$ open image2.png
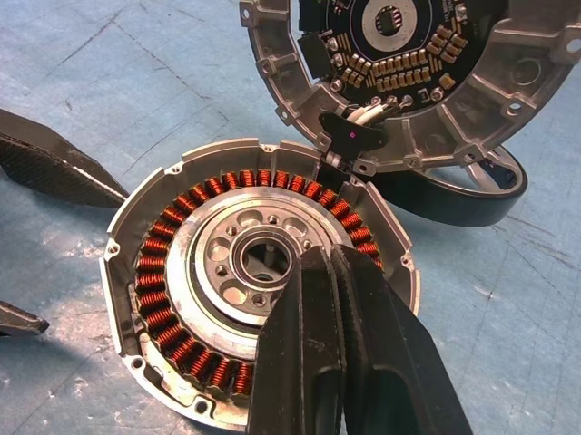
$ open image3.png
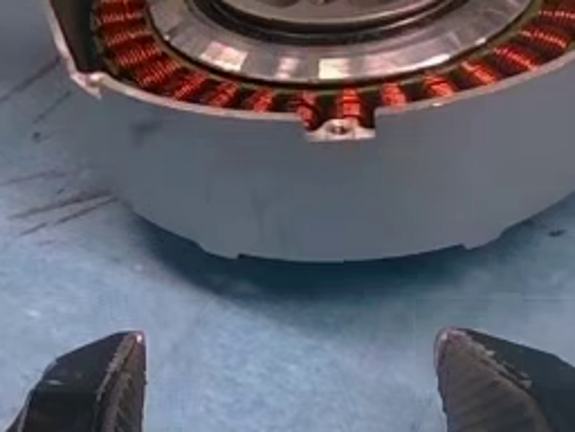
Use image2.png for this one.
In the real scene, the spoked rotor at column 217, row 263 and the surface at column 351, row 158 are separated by 5.9 cm, point to point.
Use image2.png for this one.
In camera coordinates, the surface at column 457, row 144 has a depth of 10.6 cm.
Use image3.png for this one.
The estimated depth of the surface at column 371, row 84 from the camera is 12.2 cm.
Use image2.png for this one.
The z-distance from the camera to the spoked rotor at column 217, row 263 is 10.8 cm.
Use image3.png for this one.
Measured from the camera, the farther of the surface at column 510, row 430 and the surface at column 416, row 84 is the surface at column 416, row 84.
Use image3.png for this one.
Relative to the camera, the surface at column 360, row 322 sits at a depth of 12.7 cm.
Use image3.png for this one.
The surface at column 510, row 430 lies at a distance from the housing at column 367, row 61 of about 5.9 cm.
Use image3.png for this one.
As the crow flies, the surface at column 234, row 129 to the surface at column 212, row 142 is 0.5 cm.
